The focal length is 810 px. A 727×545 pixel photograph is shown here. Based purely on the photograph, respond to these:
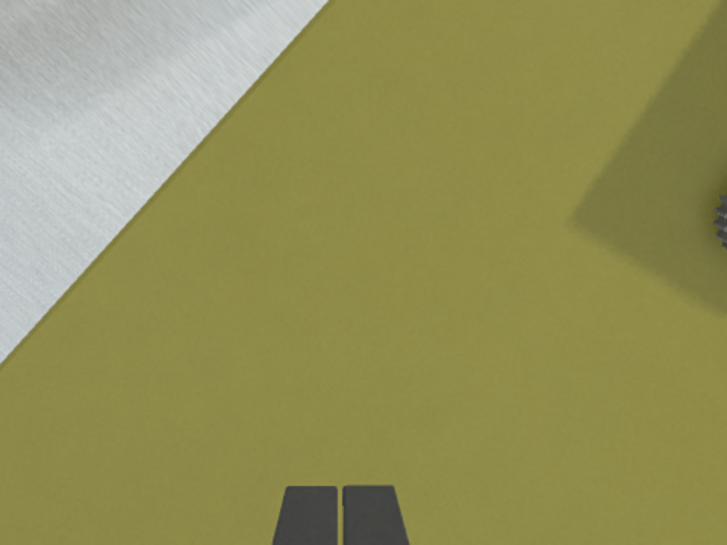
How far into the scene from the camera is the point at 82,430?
0.303 metres

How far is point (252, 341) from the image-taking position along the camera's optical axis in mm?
293

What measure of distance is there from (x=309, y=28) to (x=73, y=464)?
0.608 ft

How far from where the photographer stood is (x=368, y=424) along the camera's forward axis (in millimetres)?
302

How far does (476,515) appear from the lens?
0.313 m

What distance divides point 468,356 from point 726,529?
12.3 cm

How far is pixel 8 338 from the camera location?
1.068 metres

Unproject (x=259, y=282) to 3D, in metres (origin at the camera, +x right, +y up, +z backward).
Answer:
(-0.037, -0.004, -0.286)

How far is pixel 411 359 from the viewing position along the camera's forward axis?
0.294 meters

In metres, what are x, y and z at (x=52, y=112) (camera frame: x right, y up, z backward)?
(-0.382, 0.196, -0.981)

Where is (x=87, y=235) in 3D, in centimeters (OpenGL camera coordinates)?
(-35.5, 4.8, -102.6)

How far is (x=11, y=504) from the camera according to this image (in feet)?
1.027

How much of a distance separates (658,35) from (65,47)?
0.853 m

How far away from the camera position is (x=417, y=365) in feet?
0.968

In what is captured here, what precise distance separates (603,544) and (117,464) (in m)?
0.190

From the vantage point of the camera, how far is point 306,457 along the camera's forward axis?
12.06 inches
